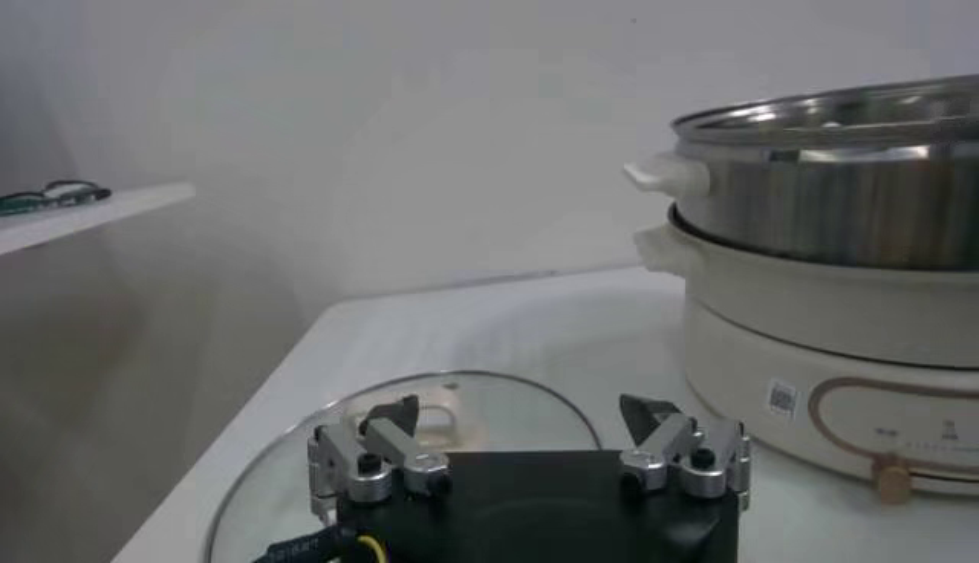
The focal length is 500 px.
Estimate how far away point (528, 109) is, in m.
0.662
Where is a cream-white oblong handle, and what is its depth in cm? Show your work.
Position in the image: (670, 175)
Edge pixels: (626, 175), (709, 175)
Apparent span = 709 - 626 = 83 px
Real span: about 5.8 cm
Depth = focal length * real span / apparent span = 500 * 5.8 / 83 = 34.9 cm
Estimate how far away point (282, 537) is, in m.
0.336
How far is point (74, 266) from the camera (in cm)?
74.9
